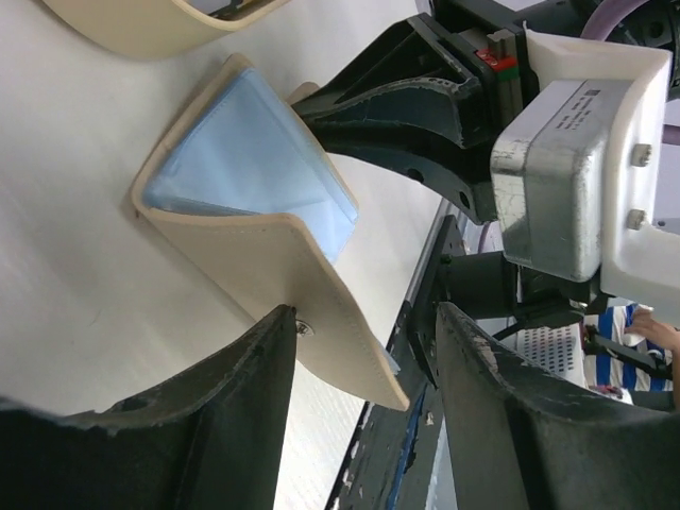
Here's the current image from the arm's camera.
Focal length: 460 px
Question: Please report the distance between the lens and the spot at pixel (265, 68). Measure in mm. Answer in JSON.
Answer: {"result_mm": 237}

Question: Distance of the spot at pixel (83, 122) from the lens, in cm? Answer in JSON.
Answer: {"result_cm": 14.8}

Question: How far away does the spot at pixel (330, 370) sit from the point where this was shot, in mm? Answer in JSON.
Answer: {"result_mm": 178}

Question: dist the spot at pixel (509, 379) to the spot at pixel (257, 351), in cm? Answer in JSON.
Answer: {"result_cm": 5.3}

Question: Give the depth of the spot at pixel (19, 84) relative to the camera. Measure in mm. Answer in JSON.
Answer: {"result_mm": 132}

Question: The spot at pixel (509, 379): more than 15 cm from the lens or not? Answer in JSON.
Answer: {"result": false}

